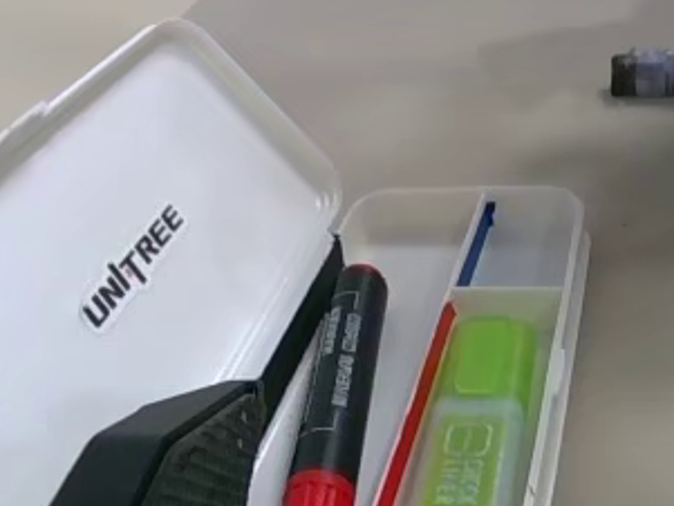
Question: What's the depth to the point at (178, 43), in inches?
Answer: 11.9 in from the camera.

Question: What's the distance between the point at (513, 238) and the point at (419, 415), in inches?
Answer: It's about 3.5 in.

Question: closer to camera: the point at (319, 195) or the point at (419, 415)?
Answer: The point at (419, 415) is nearer the lens.

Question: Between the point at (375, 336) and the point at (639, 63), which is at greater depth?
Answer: The point at (639, 63) is farther.

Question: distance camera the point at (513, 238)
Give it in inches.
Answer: It's about 12.1 in away.

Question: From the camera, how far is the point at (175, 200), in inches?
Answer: Depth: 10.7 in.

